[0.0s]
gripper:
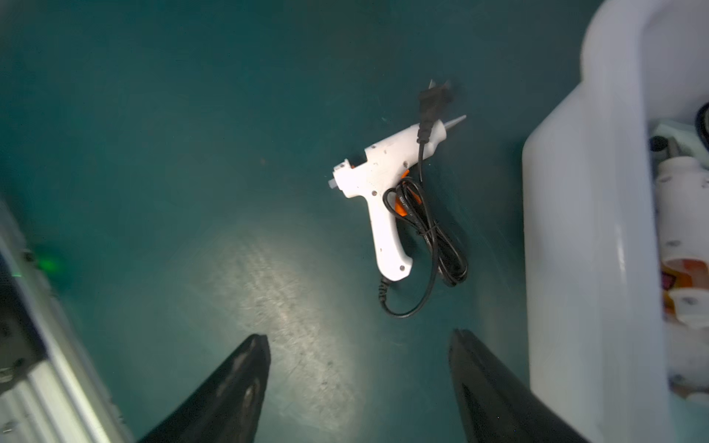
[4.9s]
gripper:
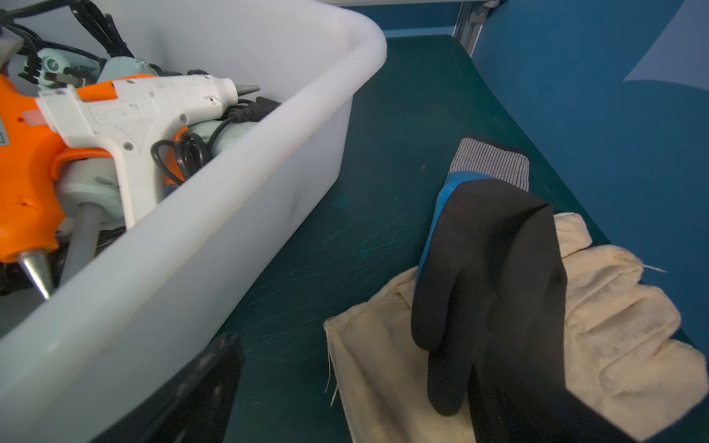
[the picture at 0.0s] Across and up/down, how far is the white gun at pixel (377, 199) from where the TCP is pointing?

Right: 18 mm, up: 1 mm

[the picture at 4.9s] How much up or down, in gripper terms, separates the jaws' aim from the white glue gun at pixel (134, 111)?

Up: 70 mm

